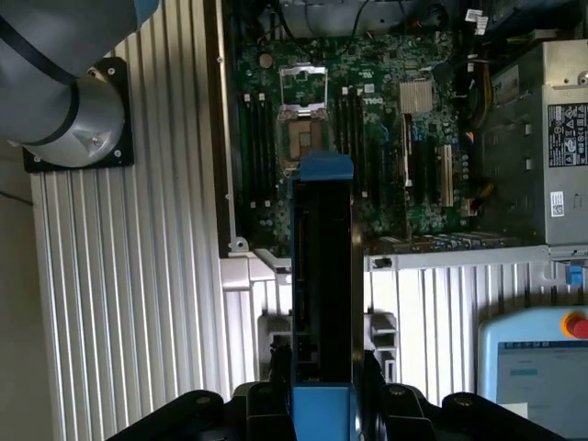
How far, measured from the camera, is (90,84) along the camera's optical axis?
1.533ft

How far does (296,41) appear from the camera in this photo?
508 millimetres

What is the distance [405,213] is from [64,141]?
44.0 centimetres

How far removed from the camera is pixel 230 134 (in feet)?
1.199

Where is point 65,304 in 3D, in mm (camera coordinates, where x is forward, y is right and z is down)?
(540, -344, 121)

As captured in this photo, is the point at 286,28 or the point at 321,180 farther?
the point at 286,28

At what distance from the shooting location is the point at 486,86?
0.432 m

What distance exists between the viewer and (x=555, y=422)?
0.511m

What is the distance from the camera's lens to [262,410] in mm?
91

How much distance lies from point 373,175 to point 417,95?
12.8 cm

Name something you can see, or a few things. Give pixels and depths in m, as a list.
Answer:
- motherboard (386, 109): 0.513 m
- table (129, 304): 0.539 m

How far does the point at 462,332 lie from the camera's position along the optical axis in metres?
0.539

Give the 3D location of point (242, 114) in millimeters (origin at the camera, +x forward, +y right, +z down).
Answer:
(510, -72, -156)

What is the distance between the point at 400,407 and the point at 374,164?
0.448 m

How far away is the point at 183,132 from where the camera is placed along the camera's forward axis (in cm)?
53.1

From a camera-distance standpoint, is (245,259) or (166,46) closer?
(245,259)

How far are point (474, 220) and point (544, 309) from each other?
15.9 cm
